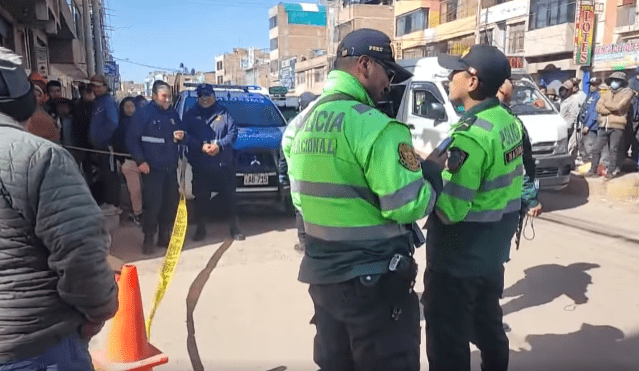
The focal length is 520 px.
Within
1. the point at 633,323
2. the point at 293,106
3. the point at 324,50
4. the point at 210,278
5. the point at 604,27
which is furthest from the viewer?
the point at 324,50

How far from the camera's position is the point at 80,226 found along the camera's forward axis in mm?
1593

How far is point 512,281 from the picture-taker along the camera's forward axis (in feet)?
16.6

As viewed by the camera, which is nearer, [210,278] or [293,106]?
[210,278]

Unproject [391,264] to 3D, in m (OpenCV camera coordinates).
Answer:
(0.28, 0.30, 2.01)

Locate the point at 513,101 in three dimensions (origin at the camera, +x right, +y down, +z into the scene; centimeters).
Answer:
(309, -134, 832)

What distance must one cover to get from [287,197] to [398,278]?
5384 millimetres

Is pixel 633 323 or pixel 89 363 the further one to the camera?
pixel 633 323

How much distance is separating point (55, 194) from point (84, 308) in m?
0.39

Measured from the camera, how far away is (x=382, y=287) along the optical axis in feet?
6.63

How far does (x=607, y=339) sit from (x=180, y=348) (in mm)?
3112

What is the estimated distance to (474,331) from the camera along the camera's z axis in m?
2.79

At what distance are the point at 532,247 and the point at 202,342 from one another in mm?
4084

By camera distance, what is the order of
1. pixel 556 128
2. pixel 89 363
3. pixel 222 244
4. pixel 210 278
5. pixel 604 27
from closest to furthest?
pixel 89 363, pixel 210 278, pixel 222 244, pixel 556 128, pixel 604 27

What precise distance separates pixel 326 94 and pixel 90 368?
133 centimetres

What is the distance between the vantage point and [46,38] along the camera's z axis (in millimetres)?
14266

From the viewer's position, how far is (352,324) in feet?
6.75

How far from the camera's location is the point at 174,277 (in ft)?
17.1

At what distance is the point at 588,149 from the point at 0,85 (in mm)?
10231

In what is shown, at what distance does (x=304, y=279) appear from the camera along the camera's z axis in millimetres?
2154

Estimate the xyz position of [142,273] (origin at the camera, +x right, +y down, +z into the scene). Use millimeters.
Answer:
(-1815, 902, 5358)

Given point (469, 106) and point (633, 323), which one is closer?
point (469, 106)

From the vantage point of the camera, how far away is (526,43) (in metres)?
30.1
